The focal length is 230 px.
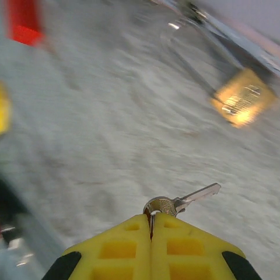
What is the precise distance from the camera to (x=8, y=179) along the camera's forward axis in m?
0.347

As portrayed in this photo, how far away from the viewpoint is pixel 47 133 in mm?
284

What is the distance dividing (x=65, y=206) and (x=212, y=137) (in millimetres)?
185

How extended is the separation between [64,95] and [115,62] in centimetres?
8.3

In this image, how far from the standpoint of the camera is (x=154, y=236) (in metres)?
0.072

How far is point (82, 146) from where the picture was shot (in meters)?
0.243

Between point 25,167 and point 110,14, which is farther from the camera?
point 25,167

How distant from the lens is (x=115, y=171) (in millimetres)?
213

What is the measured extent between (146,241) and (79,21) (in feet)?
0.823

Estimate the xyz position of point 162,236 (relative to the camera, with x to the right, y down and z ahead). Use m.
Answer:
(0.007, 0.031, 0.072)

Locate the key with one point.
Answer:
[182, 201]

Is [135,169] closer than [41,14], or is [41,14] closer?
[135,169]

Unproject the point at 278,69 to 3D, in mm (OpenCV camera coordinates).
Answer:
(83, -42, 132)

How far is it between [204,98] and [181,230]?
10.9 centimetres

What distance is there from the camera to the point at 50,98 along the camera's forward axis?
282 millimetres

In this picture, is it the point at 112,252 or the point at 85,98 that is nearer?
the point at 112,252

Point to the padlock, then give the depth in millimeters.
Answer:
(242, 105), 129 millimeters

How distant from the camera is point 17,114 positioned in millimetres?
335

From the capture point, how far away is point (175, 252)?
0.072 meters
